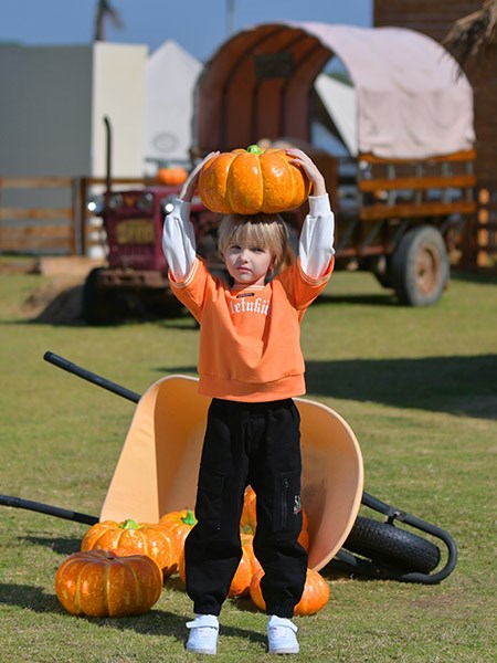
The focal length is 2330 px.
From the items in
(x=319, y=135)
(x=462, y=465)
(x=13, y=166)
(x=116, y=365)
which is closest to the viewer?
(x=462, y=465)

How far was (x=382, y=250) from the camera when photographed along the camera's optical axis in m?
30.1

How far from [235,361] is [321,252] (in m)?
0.46

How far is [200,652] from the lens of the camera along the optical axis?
23.8 ft

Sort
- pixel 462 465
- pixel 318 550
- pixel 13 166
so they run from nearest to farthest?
pixel 318 550, pixel 462 465, pixel 13 166

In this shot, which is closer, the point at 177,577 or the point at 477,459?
the point at 177,577

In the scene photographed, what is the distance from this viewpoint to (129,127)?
48097mm

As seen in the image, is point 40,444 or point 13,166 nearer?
point 40,444

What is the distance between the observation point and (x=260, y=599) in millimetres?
8347

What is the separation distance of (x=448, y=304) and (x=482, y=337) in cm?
555

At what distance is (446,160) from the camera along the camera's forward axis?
31060 millimetres

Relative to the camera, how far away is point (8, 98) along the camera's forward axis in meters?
47.9

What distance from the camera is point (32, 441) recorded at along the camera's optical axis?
14.5 meters

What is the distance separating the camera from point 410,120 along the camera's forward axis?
2982 cm

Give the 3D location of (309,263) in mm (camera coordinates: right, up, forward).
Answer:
(201, 222, 7619)

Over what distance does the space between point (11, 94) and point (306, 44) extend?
53.1ft

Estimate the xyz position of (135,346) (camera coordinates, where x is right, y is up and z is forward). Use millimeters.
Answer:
(-1154, -152, 23744)

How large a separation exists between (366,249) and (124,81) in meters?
18.7

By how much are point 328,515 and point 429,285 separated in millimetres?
21733

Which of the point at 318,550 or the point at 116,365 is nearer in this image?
the point at 318,550

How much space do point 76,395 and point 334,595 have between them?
9388 mm

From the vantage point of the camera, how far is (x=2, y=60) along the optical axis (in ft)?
157

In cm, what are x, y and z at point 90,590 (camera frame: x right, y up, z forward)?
(-55, -90, 805)
